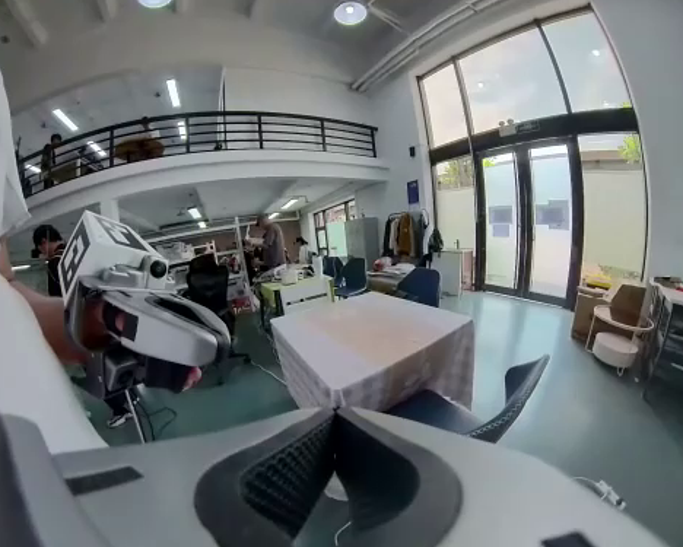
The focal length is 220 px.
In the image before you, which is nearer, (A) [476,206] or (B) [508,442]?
(B) [508,442]

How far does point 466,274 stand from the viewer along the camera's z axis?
3740 millimetres

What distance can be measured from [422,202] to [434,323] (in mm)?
3991

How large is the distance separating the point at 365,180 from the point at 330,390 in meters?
5.095

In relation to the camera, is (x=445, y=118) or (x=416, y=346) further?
(x=445, y=118)

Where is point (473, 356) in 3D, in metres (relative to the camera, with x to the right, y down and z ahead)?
(0.596, 0.359, 0.855)

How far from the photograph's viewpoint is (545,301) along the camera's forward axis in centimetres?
273.1

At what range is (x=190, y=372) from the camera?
14.6 cm

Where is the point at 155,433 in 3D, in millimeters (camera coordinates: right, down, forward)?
(-1412, 1151, 1081)

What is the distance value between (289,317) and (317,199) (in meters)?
6.431

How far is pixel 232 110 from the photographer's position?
3.323m

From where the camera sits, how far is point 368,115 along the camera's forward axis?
486.5cm

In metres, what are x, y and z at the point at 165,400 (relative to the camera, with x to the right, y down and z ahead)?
(-1.616, 1.104, 1.476)

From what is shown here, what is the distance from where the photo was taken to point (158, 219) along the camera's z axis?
503.8 cm

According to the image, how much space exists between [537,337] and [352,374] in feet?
8.281

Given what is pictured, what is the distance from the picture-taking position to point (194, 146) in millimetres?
3231

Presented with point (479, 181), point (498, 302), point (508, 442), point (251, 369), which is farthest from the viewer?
point (479, 181)

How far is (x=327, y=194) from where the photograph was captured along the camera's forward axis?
6.857m

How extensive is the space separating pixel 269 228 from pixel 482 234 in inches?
144.42

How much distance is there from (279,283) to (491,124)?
4.213 meters

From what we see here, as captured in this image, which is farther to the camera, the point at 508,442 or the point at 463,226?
the point at 463,226

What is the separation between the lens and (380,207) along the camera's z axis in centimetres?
542.2

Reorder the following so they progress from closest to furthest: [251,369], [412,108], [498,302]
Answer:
[251,369], [498,302], [412,108]
